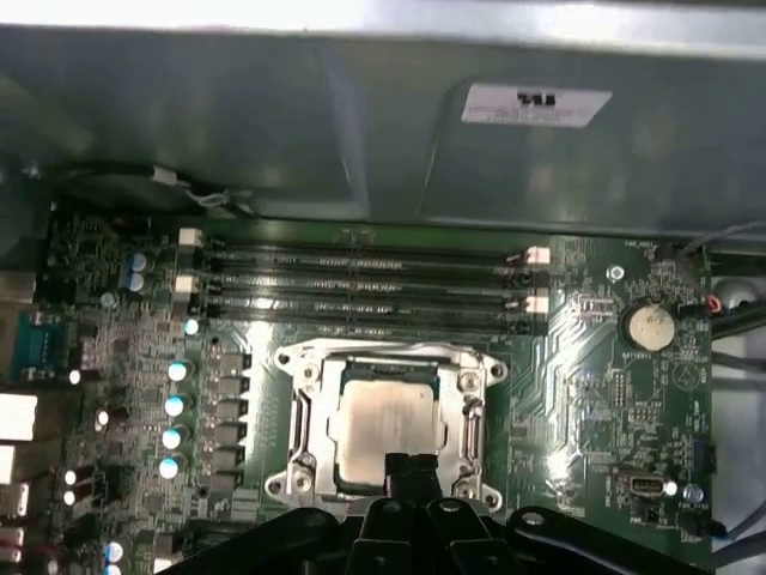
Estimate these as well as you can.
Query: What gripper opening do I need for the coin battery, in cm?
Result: roughly 2.4 cm
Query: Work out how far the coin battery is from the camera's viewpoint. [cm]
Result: roughly 20.5 cm
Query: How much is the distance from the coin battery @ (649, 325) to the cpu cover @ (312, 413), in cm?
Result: roughly 15.1 cm
